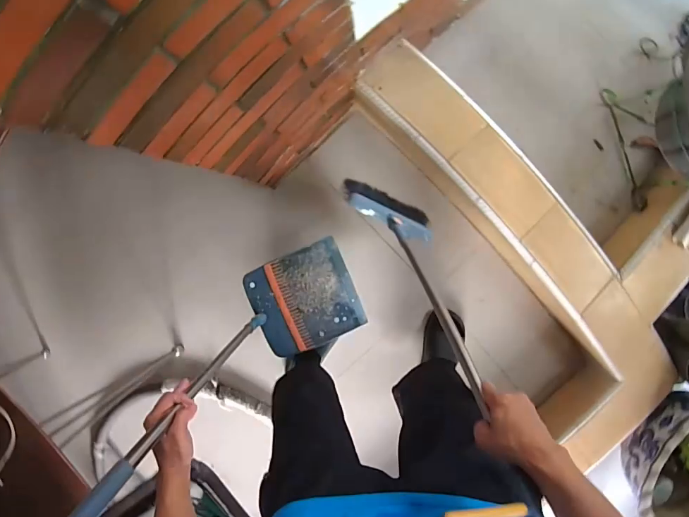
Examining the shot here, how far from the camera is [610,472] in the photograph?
1.244 metres

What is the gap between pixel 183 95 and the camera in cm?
49.0

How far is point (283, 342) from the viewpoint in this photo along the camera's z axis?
3.449ft

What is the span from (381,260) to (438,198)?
232mm

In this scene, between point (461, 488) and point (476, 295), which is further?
point (476, 295)

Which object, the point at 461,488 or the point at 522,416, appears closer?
the point at 522,416

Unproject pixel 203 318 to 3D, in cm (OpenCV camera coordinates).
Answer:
(-41.9, 17.1, 123.3)

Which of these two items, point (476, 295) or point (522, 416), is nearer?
point (522, 416)

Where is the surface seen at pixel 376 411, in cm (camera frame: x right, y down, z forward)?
(9.8, 45.8, 125.2)

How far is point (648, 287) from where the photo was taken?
0.915 meters

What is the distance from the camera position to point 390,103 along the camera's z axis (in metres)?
0.973

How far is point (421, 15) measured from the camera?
2.930 feet

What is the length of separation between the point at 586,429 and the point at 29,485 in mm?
1307

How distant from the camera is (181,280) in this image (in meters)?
1.222

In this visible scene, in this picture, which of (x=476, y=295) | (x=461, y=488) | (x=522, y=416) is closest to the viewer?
(x=522, y=416)

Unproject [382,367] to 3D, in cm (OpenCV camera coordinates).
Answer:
(11.1, 31.2, 122.6)

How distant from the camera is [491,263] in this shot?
1.153 metres

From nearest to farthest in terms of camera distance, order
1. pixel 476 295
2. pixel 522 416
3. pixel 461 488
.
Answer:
pixel 522 416 → pixel 461 488 → pixel 476 295

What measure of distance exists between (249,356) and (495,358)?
70.4 cm

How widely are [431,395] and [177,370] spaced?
732mm

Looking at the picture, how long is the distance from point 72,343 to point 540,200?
1.488 m

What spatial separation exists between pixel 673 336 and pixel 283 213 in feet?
3.815

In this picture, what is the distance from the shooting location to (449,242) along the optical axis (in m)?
1.167
